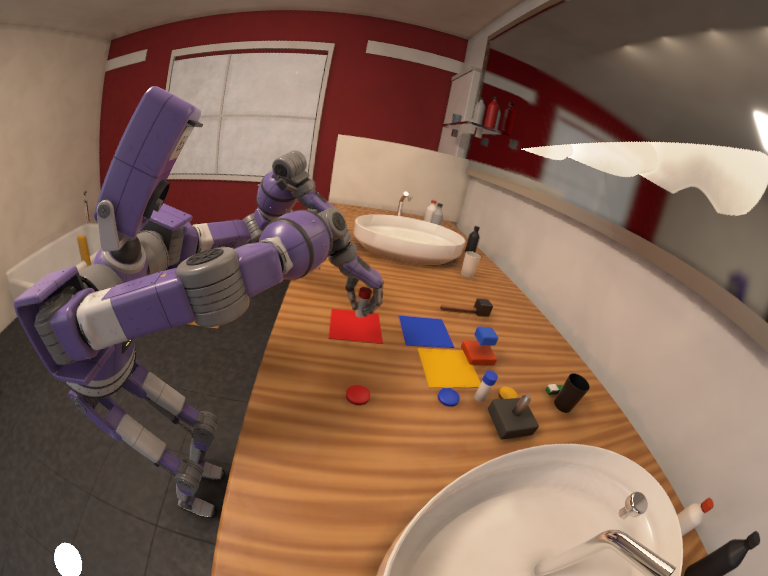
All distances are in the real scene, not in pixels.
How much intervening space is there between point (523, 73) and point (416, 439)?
1842 millimetres

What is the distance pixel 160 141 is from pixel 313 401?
0.546 meters

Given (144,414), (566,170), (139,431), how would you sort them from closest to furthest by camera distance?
(139,431)
(566,170)
(144,414)

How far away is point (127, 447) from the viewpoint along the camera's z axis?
3.050ft

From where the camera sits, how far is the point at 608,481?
36.7 cm

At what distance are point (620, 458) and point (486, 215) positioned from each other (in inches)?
64.79

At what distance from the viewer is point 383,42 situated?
6.774 feet

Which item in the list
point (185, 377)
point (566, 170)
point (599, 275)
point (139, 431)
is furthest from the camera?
point (185, 377)

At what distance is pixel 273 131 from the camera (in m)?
2.365

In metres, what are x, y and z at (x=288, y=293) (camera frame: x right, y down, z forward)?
(-0.295, 0.017, 0.873)

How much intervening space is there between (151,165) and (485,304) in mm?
966

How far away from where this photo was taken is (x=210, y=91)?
205.3 cm

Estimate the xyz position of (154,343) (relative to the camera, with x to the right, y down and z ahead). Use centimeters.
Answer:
(-163.7, 39.6, 161.6)

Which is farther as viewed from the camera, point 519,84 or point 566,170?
point 519,84

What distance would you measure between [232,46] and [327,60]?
98.7cm

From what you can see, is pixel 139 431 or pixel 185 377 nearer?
pixel 139 431

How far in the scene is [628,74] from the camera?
0.570 m

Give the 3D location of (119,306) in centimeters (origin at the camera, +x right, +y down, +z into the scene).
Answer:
(-36.0, 2.5, 28.3)

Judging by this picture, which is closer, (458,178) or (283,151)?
(458,178)

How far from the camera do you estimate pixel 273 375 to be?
57.4cm

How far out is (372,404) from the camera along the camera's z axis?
1.839 ft

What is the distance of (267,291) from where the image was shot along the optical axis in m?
2.529

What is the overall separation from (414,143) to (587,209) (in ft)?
6.845
